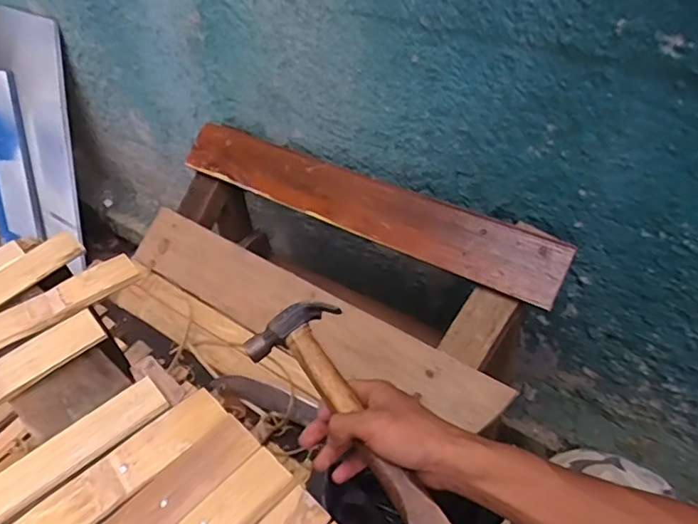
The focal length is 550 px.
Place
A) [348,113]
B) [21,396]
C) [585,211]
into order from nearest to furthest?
[21,396] < [585,211] < [348,113]

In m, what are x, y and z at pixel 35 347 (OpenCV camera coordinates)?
(-0.203, 0.055, 0.357)

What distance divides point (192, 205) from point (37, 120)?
63.0cm

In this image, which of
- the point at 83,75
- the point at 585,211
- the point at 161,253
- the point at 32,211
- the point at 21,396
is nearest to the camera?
the point at 21,396

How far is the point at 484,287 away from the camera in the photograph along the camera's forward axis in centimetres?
71.0

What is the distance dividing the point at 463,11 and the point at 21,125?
1154 mm

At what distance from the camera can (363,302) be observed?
36.83 inches

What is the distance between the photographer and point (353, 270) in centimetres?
110.6

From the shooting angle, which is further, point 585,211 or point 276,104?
point 276,104

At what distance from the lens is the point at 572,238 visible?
2.451 feet

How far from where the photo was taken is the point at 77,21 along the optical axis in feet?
3.550

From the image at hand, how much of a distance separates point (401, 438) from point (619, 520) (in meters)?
0.166

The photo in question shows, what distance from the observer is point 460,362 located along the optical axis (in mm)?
695

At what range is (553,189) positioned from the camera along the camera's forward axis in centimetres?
71.2

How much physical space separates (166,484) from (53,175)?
4.131 feet

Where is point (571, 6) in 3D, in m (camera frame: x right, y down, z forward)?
(0.215, -0.247, 0.531)

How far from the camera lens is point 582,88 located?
59.7cm

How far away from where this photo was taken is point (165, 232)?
2.966ft

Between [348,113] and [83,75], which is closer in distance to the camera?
[348,113]

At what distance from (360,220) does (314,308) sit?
10.77 inches

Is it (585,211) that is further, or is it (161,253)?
(161,253)

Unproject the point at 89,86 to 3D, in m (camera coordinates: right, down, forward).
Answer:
(-0.577, -0.389, 1.221)

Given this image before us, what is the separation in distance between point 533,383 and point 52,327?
839 mm
